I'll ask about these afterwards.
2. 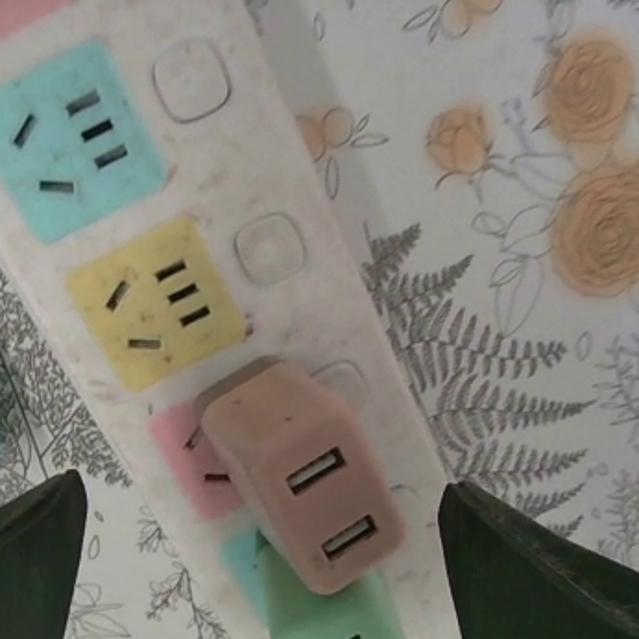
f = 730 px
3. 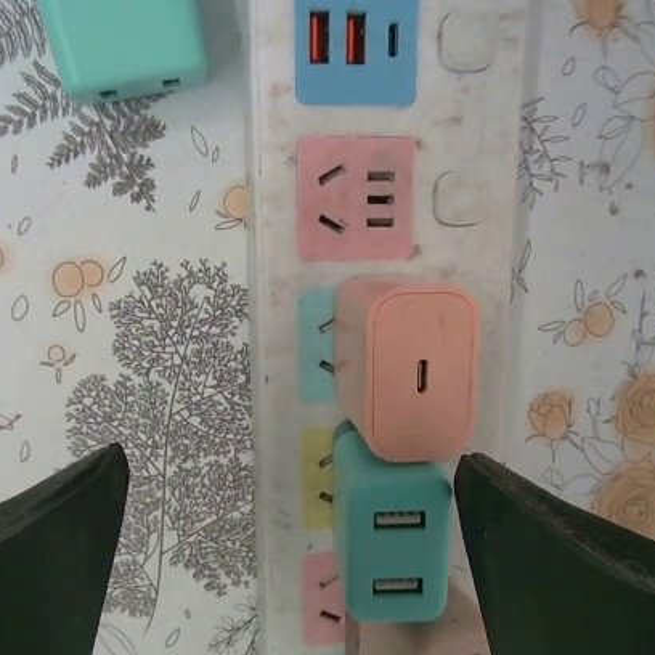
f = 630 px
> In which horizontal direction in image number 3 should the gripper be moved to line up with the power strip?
right
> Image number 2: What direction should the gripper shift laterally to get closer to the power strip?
left
